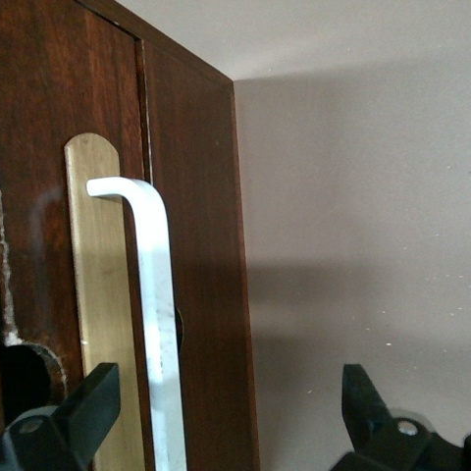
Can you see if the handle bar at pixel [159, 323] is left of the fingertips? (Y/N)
Y

